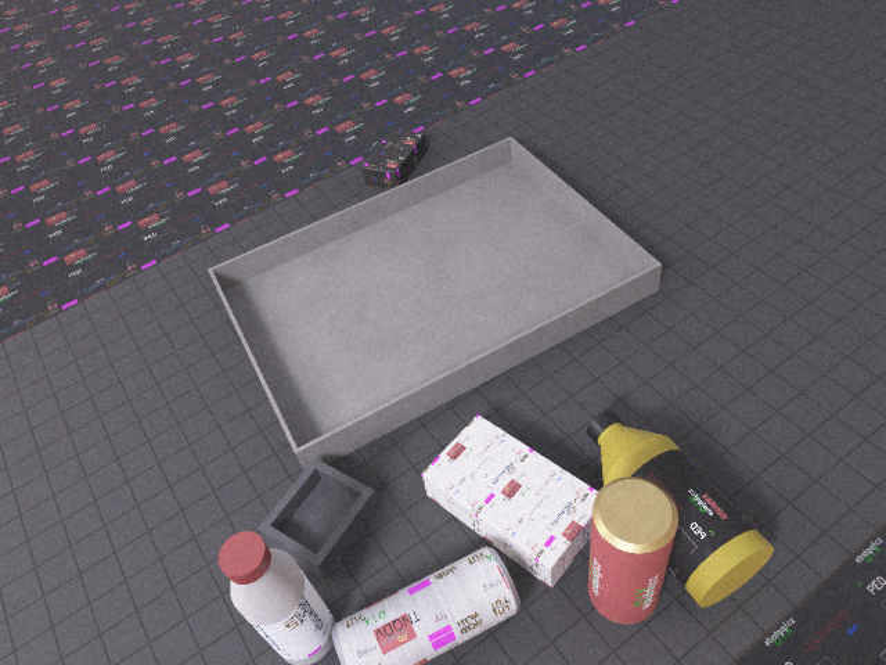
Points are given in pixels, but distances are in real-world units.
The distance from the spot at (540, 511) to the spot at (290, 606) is 203 millimetres.
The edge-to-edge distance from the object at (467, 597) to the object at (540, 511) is 13 millimetres.
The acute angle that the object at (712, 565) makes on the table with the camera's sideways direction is 61 degrees.
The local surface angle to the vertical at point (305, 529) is 90 degrees.
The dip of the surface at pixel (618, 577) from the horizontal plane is 90 degrees.
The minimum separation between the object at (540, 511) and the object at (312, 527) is 42 millimetres.
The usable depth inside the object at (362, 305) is 34 millimetres.
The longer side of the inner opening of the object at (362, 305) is 396 millimetres.
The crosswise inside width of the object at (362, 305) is 278 millimetres.
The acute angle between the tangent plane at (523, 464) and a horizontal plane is 0 degrees.
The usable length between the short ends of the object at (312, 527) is 62 millimetres.
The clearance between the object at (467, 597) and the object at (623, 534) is 53 millimetres.
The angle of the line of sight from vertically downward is 42 degrees.
